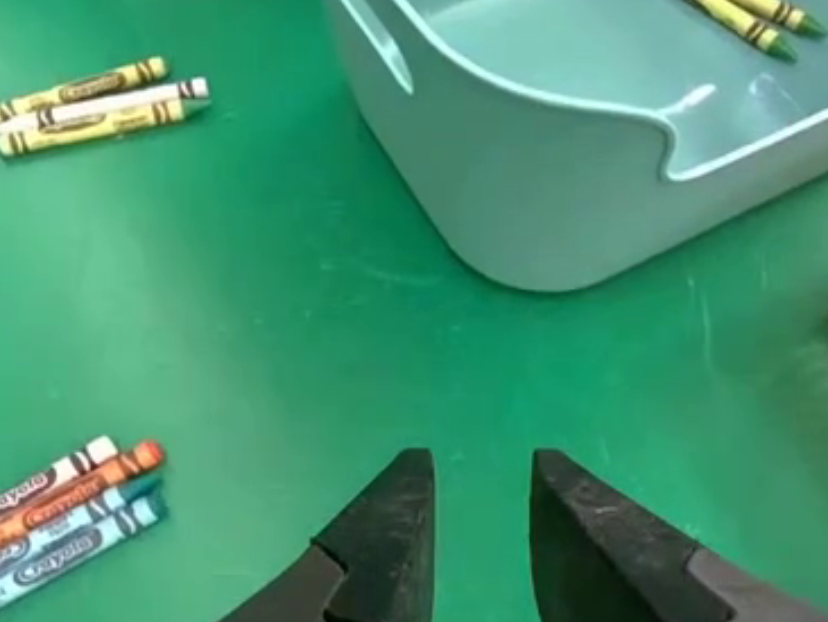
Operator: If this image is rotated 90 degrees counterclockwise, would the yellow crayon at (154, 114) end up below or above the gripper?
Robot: below
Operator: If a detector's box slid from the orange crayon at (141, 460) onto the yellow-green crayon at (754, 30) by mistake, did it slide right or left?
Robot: right
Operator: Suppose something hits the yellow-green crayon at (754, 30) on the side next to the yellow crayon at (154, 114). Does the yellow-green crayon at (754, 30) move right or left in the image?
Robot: right
